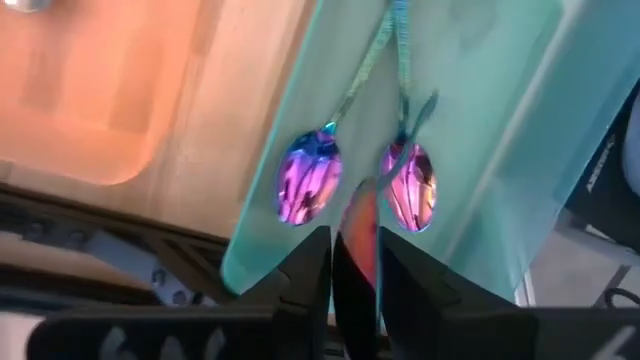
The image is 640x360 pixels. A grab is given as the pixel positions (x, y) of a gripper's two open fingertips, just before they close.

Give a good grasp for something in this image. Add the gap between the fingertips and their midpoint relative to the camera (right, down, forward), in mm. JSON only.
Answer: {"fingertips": [[267, 147], [341, 192]], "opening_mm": 60, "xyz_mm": [-11, -8, 218]}

